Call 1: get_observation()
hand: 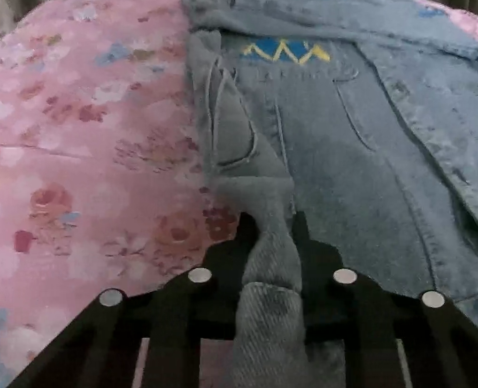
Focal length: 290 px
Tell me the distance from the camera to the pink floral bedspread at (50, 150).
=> 18.8 cm
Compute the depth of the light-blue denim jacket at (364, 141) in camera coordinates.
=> 18.7 cm
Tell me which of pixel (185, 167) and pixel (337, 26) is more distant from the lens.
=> Pixel (337, 26)
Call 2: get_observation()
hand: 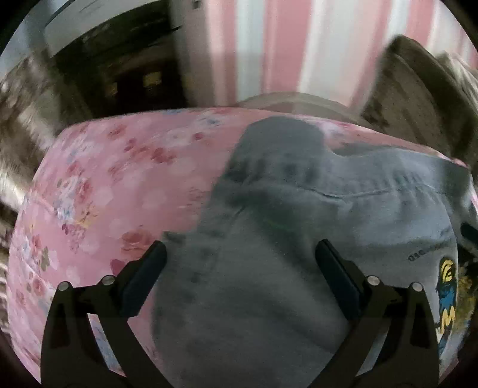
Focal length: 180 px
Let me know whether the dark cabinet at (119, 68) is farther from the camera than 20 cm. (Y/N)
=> Y
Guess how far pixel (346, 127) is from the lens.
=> 21.0 cm
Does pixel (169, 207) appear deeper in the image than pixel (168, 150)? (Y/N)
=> N
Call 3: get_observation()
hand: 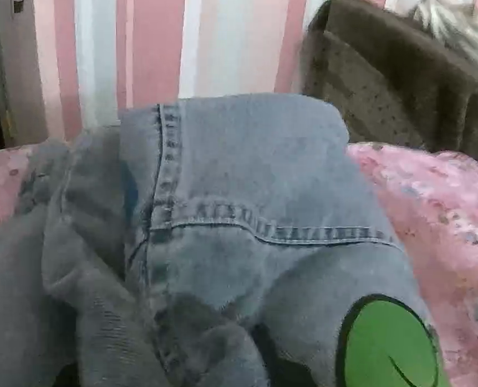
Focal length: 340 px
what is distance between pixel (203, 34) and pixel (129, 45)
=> 16.9 cm
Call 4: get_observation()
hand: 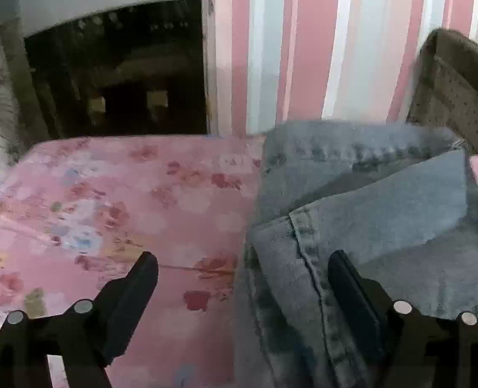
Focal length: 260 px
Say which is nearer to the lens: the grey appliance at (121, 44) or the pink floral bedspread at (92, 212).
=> The pink floral bedspread
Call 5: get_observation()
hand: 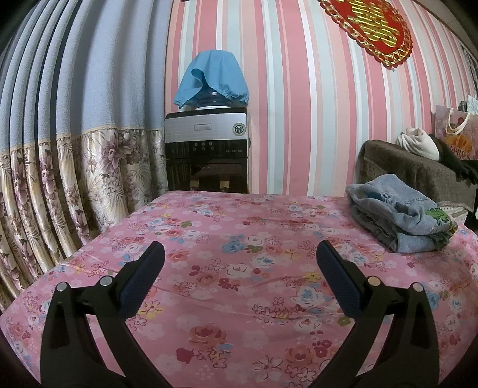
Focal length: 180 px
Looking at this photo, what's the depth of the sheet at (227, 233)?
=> 35.8 cm
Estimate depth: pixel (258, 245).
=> 31.2 cm
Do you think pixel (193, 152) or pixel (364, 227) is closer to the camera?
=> Pixel (364, 227)
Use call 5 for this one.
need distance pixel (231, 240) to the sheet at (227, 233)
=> 2.9 cm
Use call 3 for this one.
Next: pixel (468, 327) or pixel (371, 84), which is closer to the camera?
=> Pixel (468, 327)
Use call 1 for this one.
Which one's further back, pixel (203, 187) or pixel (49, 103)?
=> Pixel (49, 103)
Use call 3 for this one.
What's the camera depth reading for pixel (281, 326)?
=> 10.1 cm
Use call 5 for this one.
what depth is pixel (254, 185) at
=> 107.4 cm
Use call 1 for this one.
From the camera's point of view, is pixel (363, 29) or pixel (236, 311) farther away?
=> Pixel (363, 29)
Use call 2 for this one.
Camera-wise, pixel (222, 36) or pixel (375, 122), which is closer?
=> Pixel (222, 36)
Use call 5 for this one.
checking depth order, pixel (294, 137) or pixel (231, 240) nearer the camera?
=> Pixel (231, 240)
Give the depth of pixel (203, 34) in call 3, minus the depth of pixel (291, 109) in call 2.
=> 11.2 cm
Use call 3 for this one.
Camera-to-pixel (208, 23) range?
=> 72.9 cm
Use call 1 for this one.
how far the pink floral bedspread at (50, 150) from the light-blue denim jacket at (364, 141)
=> 23.5 cm
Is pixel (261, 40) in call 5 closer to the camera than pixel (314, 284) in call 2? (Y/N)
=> N
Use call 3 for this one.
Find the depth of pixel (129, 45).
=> 70.9 cm
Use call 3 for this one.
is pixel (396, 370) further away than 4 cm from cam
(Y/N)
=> Y
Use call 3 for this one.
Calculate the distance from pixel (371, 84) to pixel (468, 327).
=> 54.0 cm
